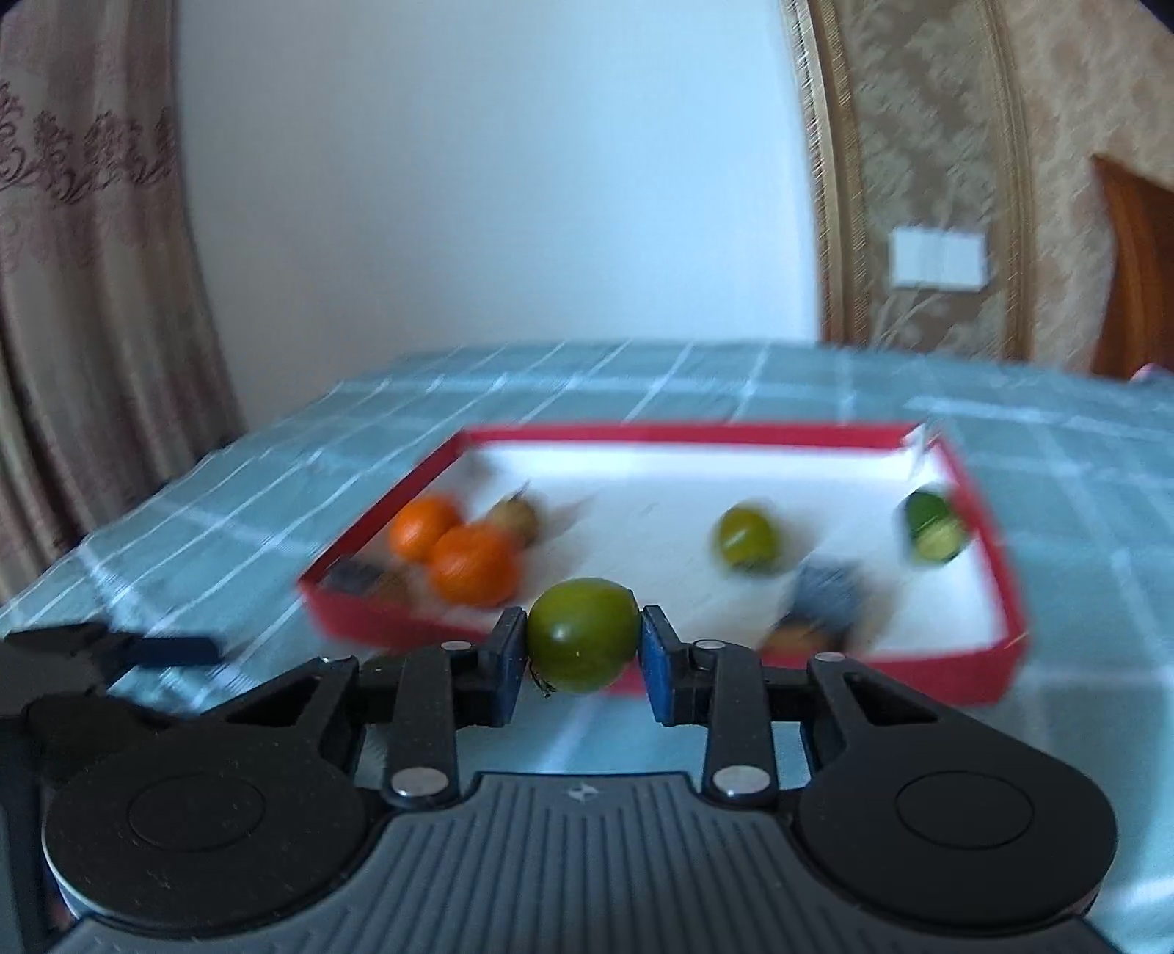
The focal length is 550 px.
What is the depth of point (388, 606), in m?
0.221
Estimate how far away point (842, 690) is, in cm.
7.4
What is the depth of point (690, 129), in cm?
72.8
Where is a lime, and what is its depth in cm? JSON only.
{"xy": [585, 624], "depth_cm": 12.6}
